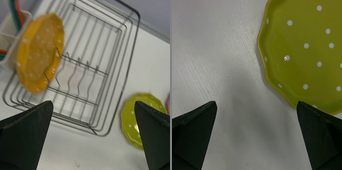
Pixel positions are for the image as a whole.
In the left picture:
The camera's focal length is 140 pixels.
(1) how much distance between gripper fingers and the yellow-green plate located at 129,118
Options: 350mm | 199mm
Solution: 350mm
(2) Give the distance from the end effector fingertips to the orange plate located at 40,51.
Options: 229mm | 153mm
Solution: 229mm
(3) The white holder located at 5,48 within 400mm of the fingers' ends?
Options: No | Yes
Solution: Yes
